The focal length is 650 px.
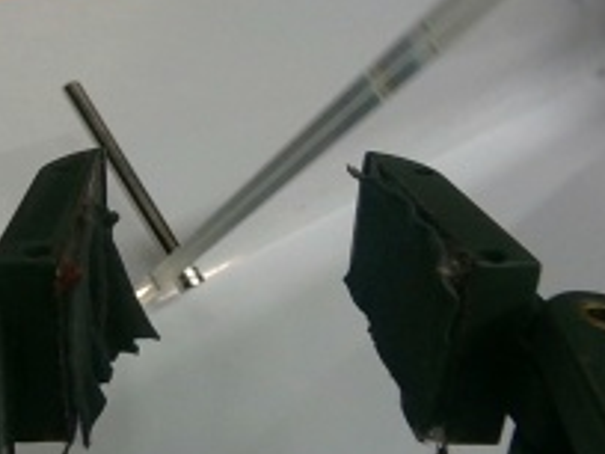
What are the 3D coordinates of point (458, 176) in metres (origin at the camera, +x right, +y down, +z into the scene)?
(0.062, -0.021, 0.281)

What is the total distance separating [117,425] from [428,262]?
4.18 inches

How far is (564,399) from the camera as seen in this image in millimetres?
70

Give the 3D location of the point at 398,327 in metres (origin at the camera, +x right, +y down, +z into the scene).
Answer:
(0.012, 0.013, 0.092)

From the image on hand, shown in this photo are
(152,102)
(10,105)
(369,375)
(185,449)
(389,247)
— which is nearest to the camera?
(389,247)

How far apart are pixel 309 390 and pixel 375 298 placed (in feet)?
0.31

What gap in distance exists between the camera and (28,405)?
76mm

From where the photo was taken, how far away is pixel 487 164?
29.3 centimetres

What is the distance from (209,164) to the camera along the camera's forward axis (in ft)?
0.77

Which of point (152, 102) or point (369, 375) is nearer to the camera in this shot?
point (369, 375)

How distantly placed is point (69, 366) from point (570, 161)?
28.5 centimetres

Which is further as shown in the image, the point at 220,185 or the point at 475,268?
the point at 220,185

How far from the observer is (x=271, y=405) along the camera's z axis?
0.18 metres

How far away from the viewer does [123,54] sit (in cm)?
26.5

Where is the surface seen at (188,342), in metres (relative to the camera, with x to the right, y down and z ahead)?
(-0.033, 0.033, 0.182)

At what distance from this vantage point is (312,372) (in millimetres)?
190

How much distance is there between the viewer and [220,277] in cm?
20.2

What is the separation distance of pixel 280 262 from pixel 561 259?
0.11m

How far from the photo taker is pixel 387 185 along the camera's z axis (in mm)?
97

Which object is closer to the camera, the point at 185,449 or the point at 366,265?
the point at 366,265

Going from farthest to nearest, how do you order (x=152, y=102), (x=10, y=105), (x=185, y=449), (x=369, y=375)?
(x=152, y=102)
(x=10, y=105)
(x=369, y=375)
(x=185, y=449)
